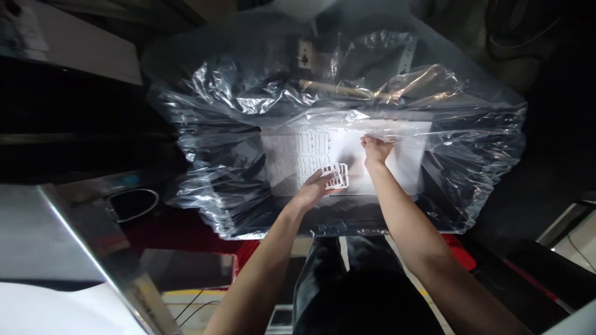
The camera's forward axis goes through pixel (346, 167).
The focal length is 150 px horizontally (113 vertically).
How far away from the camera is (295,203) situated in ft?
0.99

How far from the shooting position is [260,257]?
239mm

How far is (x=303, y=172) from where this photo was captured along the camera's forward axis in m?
0.47

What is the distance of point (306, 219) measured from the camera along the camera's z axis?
0.34 meters

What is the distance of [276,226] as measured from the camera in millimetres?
276

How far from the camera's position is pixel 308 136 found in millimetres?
429

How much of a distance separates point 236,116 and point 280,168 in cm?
24.1

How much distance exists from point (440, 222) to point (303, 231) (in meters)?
0.33

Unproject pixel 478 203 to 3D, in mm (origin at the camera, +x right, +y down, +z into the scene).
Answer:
(295, 108, 330)

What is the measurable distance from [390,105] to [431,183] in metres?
0.33

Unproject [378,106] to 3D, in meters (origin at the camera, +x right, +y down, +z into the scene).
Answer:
(0.051, -0.128, 0.234)

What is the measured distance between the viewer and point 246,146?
0.30m

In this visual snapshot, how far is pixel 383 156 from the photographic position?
338mm

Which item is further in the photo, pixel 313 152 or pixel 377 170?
pixel 313 152

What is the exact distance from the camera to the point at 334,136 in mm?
433

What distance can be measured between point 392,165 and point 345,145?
17.5 centimetres

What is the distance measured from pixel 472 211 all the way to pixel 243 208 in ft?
1.71

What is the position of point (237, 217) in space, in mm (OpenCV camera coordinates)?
(-238, 146, 325)

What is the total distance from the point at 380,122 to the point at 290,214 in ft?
1.23
